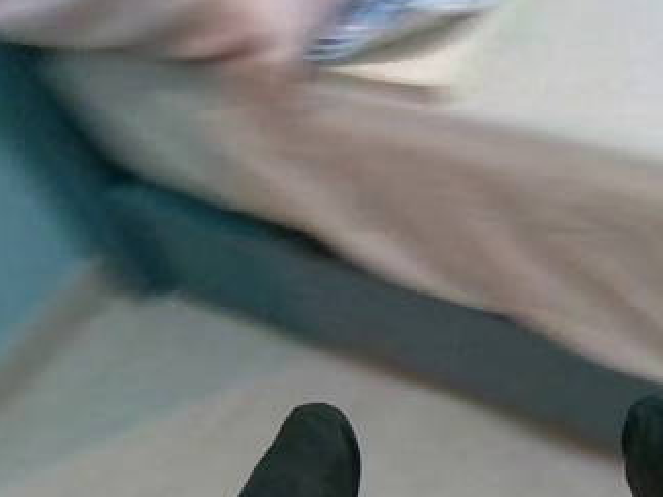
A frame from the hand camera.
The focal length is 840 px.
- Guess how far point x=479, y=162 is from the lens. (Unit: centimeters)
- Around 64.0 cm.
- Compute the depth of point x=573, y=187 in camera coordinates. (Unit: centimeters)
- Around 59.8 cm.
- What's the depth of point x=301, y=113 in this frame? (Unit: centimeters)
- Around 72.3 cm.
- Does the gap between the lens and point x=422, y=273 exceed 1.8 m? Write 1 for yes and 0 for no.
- 0
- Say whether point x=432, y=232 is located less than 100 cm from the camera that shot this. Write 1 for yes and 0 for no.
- 1
